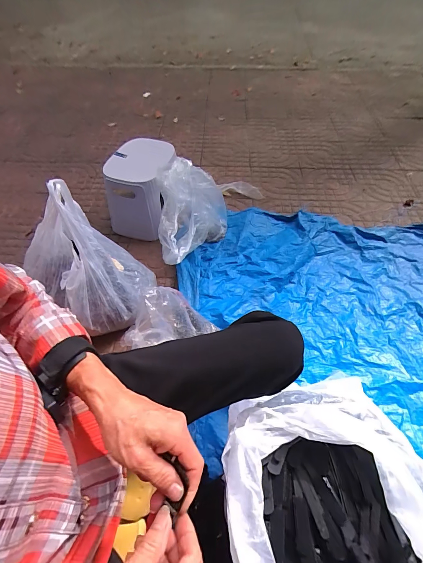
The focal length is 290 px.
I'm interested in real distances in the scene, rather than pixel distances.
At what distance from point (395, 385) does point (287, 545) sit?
618mm

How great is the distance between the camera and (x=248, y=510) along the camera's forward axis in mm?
356

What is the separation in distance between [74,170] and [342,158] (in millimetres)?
1378

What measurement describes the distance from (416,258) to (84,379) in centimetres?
124.9

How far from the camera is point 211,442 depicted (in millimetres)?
723

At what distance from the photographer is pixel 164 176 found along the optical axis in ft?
2.902

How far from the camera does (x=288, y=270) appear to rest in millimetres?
1023

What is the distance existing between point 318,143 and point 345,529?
1667 mm

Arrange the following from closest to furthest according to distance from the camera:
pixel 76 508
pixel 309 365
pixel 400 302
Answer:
pixel 76 508
pixel 309 365
pixel 400 302

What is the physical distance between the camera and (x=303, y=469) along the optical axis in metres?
0.426

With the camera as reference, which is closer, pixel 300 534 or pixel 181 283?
pixel 300 534

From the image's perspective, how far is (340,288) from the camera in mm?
1021

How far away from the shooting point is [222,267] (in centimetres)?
104.9

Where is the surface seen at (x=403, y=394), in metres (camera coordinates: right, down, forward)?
(0.530, 0.314, 0.795)

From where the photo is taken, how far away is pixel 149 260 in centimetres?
110.3

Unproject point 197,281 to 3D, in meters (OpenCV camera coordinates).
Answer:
(-0.047, -0.001, 1.001)

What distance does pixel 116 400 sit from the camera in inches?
10.83

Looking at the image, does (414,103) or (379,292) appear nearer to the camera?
(379,292)

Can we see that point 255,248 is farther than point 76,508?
Yes

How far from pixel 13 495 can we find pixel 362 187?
1597mm

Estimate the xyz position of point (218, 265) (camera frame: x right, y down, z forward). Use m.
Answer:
(0.027, -0.058, 1.054)

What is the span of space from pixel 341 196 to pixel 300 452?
1.211 m

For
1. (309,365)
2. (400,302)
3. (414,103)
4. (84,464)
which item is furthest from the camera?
(414,103)
